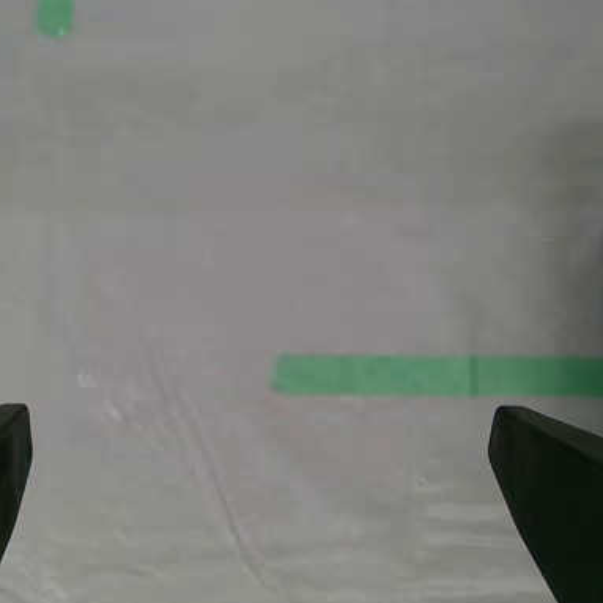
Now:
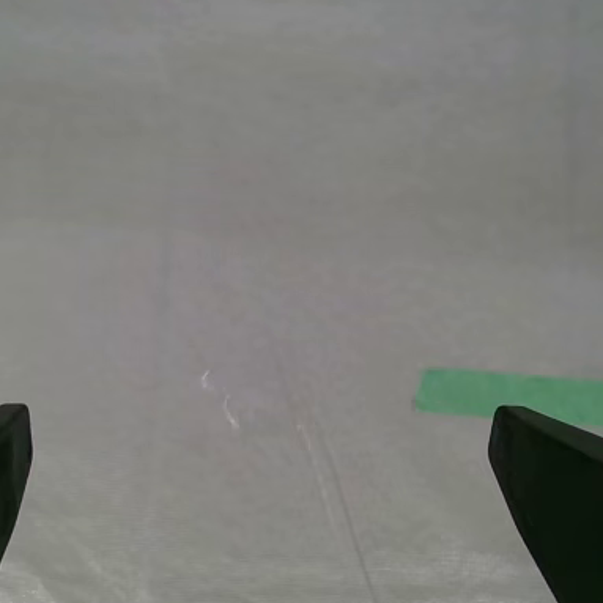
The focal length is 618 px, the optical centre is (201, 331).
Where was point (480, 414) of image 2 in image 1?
[332, 393]
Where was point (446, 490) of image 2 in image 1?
[303, 459]
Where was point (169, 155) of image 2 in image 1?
[46, 180]
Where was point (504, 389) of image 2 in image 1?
[351, 369]
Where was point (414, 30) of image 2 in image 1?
[257, 55]
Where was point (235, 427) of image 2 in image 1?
[116, 417]
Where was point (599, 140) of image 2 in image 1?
[423, 143]
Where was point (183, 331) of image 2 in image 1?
[66, 336]
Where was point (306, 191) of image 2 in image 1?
[168, 204]
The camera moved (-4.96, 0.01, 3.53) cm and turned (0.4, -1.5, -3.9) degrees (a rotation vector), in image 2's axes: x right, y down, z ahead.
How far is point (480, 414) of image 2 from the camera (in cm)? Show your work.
Same point in image 1: (332, 393)
Lens distortion: small
With the camera's turn undone = (332, 393) rotated by (-0.4, 1.5, 3.9) degrees = (344, 407)
Disparity in x = 344 - 480 = -136 px
Pixels from centre = 344 - 201 = 143 px
Depth = (focal length * move right - pixels from centre * move ahead) / disparity = (618 * (-4.96) - 143 * 3.53) / (-136) = (-3065.28 - 504.79) / (-136) = -3570.07 / (-136) = 26.3 cm
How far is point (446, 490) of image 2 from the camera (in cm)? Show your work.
Same point in image 1: (303, 459)
Lens distortion: small
With the camera's turn undone = (303, 459) rotated by (-0.4, 1.5, 3.9) degrees = (311, 471)
Disparity in x = 311 - 446 = -135 px
Pixels from centre = 311 - 201 = 110 px
Depth = (focal length * move right - pixels from centre * move ahead) / disparity = (618 * (-4.96) - 110 * 3.53) / (-135) = (-3065.28 - 388.3) / (-135) = -3453.58 / (-135) = 25.6 cm
